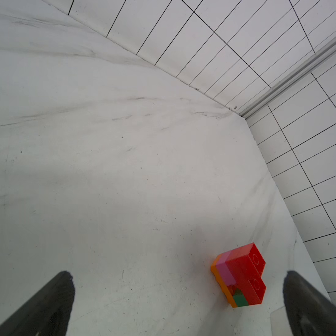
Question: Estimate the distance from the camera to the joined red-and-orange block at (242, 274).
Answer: 28.2 centimetres or so.

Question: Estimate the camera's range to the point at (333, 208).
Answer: Approximately 60.5 centimetres.

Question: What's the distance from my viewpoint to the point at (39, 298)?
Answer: That's 7.9 centimetres.

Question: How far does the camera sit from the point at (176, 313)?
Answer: Looks like 24.6 centimetres.

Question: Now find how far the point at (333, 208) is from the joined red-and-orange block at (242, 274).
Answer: Looks like 51.2 centimetres.

